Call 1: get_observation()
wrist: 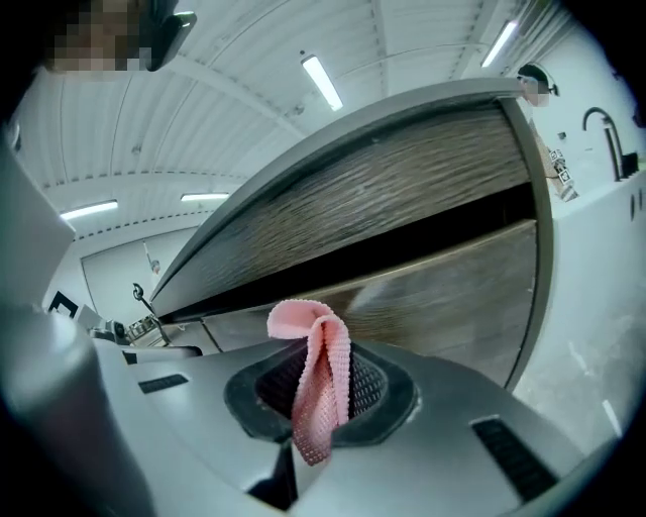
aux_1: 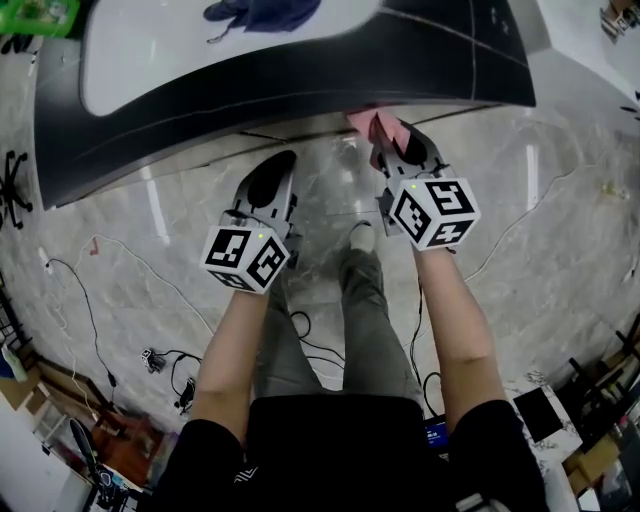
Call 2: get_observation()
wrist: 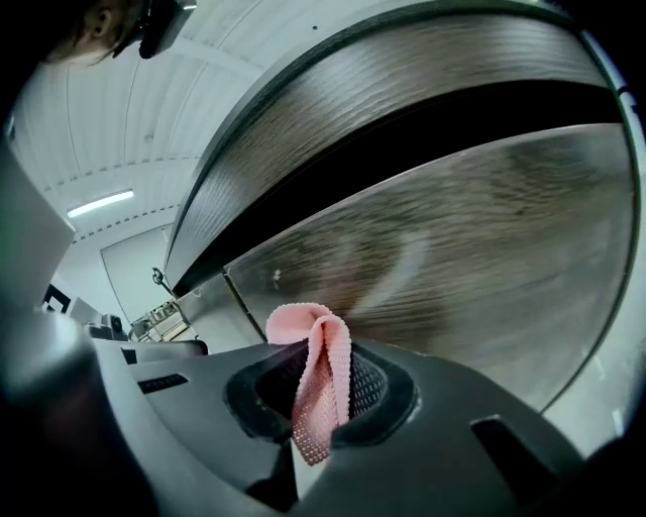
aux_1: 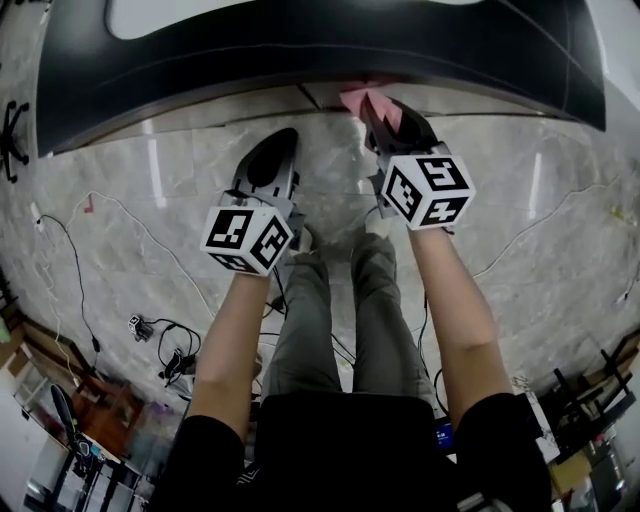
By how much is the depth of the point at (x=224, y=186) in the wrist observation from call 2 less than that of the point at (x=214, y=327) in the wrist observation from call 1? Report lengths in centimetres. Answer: 8.1 centimeters
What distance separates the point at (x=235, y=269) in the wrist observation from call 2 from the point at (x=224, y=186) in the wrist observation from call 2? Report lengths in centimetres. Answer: 7.3 centimeters
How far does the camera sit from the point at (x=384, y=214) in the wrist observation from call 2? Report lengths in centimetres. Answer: 6.5 centimeters
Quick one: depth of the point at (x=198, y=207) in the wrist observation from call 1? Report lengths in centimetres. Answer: 342.2 centimeters
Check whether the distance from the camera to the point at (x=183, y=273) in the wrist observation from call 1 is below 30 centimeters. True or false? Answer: True
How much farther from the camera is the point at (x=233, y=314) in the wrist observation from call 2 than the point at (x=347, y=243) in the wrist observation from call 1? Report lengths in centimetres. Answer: 8.0 centimeters
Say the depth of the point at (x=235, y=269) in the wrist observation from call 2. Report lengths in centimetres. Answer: 13.0 centimeters
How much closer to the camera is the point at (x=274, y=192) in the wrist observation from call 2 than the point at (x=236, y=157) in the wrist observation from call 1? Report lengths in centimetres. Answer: 239.9 centimeters
